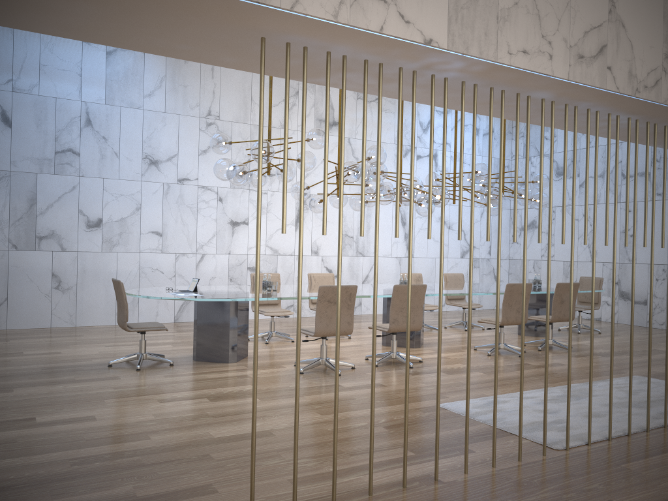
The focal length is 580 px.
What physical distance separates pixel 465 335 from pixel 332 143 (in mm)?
4851

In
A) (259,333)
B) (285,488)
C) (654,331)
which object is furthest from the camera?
(654,331)

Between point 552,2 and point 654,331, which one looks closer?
point 552,2

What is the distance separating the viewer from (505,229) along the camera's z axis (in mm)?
14502

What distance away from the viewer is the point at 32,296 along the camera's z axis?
30.5 ft

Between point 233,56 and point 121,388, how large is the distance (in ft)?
11.9

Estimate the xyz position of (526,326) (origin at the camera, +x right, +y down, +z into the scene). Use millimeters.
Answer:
(3254, 1287, 9800)

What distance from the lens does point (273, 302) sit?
898 cm

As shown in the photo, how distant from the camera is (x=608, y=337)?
986cm

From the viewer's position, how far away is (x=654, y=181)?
459 cm

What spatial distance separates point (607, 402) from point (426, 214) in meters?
3.42

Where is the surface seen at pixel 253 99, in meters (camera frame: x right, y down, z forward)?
(-1.55, -2.90, 11.12)

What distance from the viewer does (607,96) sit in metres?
4.03

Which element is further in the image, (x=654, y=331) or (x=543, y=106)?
(x=654, y=331)

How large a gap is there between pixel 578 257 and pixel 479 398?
8.50m

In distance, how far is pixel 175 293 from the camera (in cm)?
659

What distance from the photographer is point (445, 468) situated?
12.2ft

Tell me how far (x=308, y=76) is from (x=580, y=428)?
3401 mm

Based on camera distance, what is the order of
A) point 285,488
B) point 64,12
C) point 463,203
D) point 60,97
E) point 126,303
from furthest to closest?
point 463,203
point 60,97
point 126,303
point 285,488
point 64,12

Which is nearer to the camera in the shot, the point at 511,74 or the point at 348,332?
the point at 511,74

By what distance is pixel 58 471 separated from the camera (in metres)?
3.51

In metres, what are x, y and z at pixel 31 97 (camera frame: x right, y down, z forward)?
(-4.83, -2.44, 9.24)

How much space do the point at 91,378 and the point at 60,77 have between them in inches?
226
